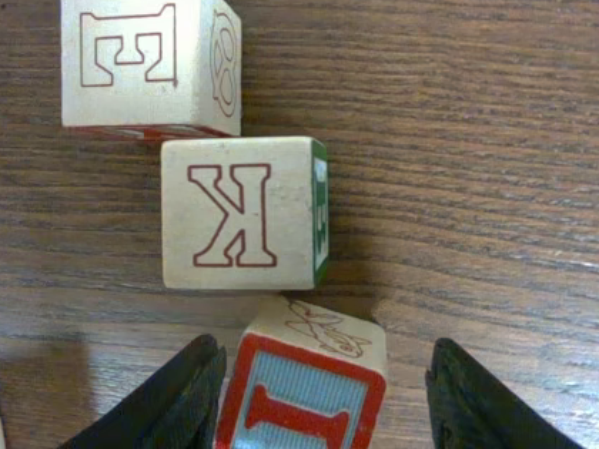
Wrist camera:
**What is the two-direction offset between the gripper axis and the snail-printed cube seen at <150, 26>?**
Left: 34 millimeters; up: 63 millimeters

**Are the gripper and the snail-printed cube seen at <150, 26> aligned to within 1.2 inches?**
No

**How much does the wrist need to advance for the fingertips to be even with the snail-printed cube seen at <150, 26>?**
Approximately 25 millimeters

